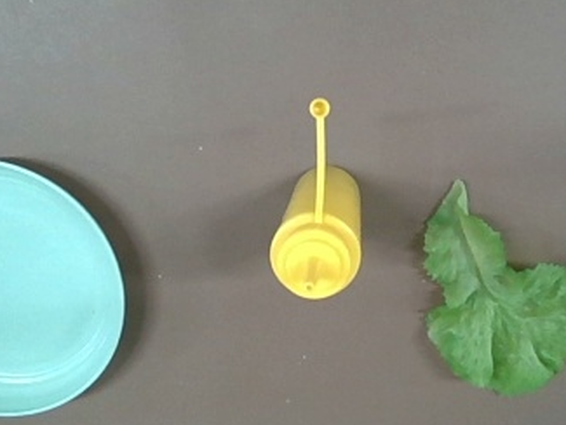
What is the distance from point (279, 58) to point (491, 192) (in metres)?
0.177

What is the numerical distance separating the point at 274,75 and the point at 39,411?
0.305 m

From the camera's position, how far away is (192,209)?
499 mm

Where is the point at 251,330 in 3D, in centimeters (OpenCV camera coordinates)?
(-2.3, 8.9, 51.7)

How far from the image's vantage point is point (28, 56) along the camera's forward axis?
1.591 ft

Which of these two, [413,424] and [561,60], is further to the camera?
[413,424]

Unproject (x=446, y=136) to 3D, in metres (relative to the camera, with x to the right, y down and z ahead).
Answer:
(0.115, -0.053, 0.466)

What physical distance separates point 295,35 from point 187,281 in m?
0.196

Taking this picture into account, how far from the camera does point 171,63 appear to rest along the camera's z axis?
1.557 feet

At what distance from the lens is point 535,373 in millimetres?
488

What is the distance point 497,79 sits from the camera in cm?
45.2

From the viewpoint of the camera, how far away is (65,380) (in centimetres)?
52.6

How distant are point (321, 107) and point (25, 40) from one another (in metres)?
0.217

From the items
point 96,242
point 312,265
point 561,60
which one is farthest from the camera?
point 96,242

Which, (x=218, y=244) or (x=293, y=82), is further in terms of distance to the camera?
(x=218, y=244)

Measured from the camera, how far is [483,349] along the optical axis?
482mm

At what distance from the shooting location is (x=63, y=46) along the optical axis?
0.480 m

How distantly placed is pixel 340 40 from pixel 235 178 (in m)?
0.122

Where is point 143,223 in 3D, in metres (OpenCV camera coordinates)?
(-0.101, 0.008, 0.505)

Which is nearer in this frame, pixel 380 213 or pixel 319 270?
pixel 319 270

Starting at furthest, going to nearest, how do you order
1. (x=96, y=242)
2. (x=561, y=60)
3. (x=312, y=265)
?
(x=96, y=242) → (x=561, y=60) → (x=312, y=265)

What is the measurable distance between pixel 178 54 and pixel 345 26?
0.117 metres

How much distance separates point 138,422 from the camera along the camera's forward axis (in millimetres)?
547
